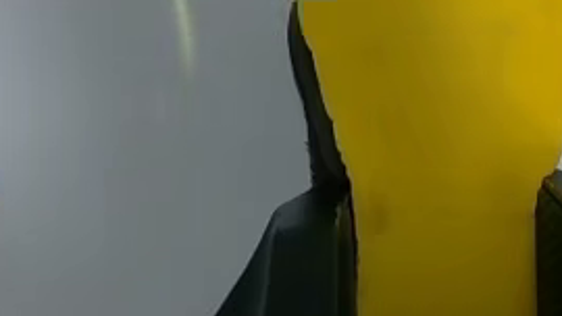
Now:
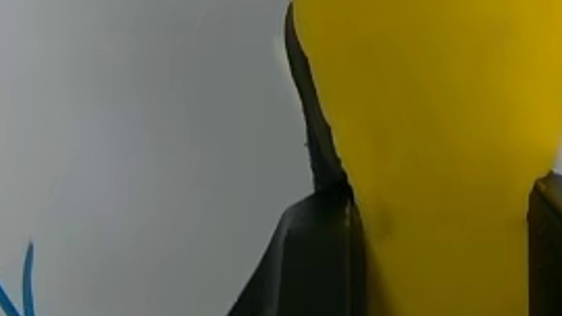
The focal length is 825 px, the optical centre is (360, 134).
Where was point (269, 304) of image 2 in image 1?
on the gripper
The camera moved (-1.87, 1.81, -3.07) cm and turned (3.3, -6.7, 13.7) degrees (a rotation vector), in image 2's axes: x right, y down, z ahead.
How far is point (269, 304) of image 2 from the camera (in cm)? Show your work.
Same point in image 1: it moves with the camera, so can't triangulate
Depth ≈ 7.4 cm
